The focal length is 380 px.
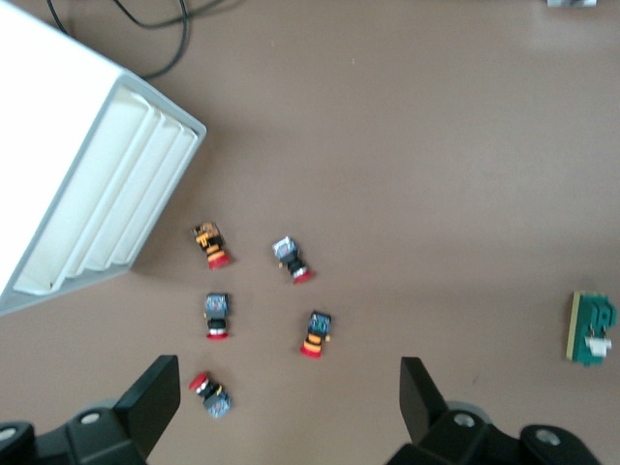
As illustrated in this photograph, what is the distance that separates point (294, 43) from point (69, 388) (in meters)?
0.740

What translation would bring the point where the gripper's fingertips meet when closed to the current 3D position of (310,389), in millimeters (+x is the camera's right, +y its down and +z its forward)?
(6, 217, 518)

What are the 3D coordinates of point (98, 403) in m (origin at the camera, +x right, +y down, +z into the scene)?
(-0.396, 0.308, 0.686)

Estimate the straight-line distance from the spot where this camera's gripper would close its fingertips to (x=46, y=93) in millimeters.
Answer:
387

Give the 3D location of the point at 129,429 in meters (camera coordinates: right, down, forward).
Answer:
(-0.056, 0.059, 0.114)

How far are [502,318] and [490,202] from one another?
0.208m

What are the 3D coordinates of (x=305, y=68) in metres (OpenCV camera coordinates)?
(-0.013, -0.288, 0.639)

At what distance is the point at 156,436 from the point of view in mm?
129

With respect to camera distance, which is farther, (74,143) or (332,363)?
(332,363)

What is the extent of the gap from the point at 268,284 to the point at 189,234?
165 mm

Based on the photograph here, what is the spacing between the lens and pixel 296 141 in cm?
64.8

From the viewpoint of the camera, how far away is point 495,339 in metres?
0.673

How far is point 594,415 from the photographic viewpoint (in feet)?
2.239

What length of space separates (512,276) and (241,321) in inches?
19.31

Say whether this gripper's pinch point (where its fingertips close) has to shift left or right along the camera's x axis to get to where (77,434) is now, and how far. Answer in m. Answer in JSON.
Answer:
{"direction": "left", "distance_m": 0.053}

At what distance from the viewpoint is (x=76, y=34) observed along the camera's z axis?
636 mm

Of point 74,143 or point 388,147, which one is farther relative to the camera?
point 388,147

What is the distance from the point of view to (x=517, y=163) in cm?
64.9

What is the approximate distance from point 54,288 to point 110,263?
0.484ft

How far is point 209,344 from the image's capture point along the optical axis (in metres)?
0.677

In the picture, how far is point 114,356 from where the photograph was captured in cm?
68.0

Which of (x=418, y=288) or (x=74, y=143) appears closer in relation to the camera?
(x=74, y=143)

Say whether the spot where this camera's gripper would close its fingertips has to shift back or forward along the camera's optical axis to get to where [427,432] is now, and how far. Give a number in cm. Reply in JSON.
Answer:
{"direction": "back", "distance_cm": 5.7}

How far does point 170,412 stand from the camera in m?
0.142

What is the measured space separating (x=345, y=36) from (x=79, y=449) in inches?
26.72
